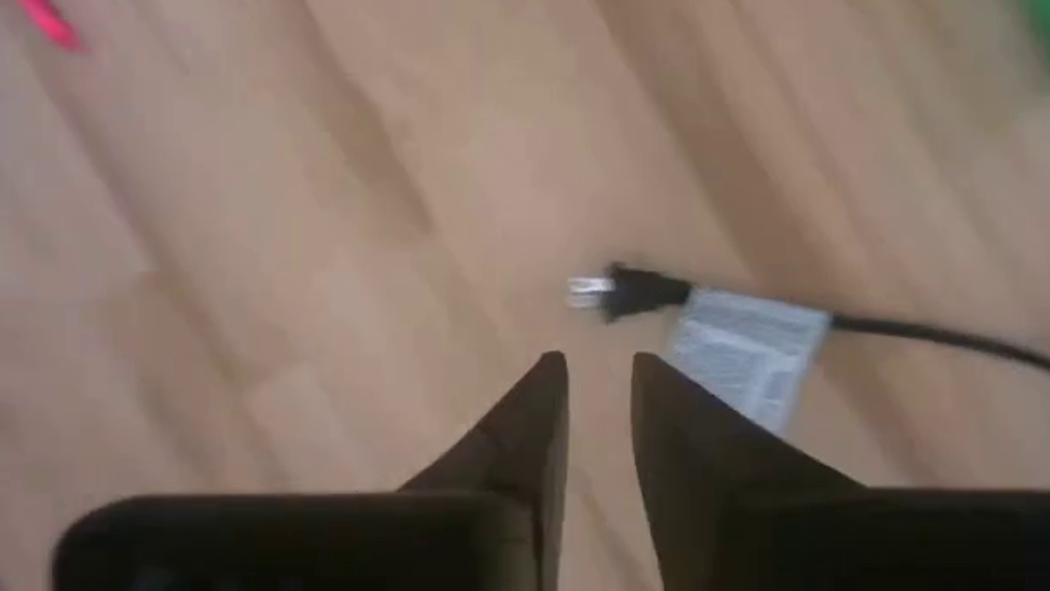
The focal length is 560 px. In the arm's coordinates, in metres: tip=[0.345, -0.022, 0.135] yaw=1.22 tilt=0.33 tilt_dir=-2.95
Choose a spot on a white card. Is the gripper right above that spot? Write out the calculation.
White card: at (746, 360)
Where the gripper would land: (628, 300)
Offset right in the picture ≈ 0.051 m
Offset up in the picture ≈ -0.025 m
Picture right, in the arm's axes = (cos(yaw), sin(yaw)) = (cos(1.22), sin(1.22)) = (0.344, 0.939)
Picture up, in the arm's axes = (-sin(yaw), cos(yaw)) = (-0.939, 0.344)
Move = offset right × picture right + offset up × picture up = 0.051 × (0.344, 0.939) + (-0.025) × (-0.939, 0.344) = (0.041, 0.039) m
Goal = tip + move = (0.345, -0.022) + (0.041, 0.039) = (0.386, 0.017) m
Length of the move = √(0.041² + 0.039²) = 0.057 m
Lined up (within 0.02 m)? 0.057 ≥ 0.02, so no
